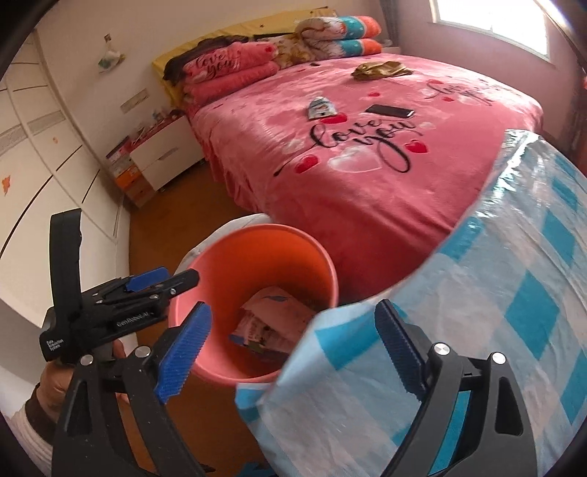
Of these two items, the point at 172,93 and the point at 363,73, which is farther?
the point at 172,93

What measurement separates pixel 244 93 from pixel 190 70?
1.329ft

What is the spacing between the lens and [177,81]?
1.117m

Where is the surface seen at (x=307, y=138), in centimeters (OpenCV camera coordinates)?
(3.0, -25.5, 51.1)

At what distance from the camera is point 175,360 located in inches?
2.81

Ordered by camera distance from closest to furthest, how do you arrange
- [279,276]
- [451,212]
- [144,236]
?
[451,212] < [279,276] < [144,236]

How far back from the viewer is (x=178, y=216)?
1325 mm

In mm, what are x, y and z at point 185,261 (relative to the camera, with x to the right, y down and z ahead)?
(-192, 33, 362)

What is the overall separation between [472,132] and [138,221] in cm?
199.7

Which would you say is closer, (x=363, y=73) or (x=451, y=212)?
(x=451, y=212)

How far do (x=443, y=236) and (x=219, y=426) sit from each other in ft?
3.011

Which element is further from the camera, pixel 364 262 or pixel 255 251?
pixel 255 251

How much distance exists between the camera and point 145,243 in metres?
1.269

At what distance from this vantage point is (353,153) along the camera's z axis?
412 millimetres

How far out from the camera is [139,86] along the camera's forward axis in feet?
3.935

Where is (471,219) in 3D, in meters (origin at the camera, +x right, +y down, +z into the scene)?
(0.154, -0.021, 0.152)

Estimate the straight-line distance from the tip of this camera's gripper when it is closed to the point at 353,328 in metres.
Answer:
0.047

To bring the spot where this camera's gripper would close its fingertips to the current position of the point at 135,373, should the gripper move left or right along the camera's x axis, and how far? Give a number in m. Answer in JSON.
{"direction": "left", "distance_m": 0.057}

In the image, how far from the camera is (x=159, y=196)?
1.579 m

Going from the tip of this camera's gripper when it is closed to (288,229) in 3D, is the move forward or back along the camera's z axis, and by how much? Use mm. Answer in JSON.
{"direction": "forward", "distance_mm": 168}

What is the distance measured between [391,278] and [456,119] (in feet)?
1.715

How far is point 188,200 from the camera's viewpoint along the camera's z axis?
139.7 cm

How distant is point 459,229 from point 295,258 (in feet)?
0.765

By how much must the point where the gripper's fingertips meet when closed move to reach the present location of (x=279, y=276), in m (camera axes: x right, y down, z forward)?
(-0.029, 0.022, 0.265)

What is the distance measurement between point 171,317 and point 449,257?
31.2 centimetres

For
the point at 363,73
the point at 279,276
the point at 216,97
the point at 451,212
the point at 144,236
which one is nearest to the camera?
the point at 451,212

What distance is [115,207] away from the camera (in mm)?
1361
